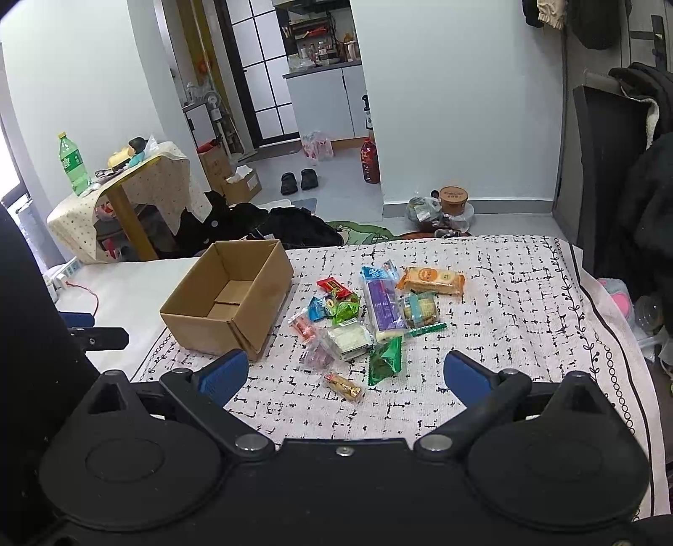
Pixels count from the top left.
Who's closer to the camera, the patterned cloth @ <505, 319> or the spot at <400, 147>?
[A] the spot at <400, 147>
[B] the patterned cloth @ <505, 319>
[B]
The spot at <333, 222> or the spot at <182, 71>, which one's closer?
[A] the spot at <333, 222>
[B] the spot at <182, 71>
[A]
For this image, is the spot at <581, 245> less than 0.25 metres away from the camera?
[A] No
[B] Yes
[A]
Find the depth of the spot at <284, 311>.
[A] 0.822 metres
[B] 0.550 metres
[B]
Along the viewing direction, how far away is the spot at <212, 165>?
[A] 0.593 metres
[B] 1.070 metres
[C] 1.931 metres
[C]
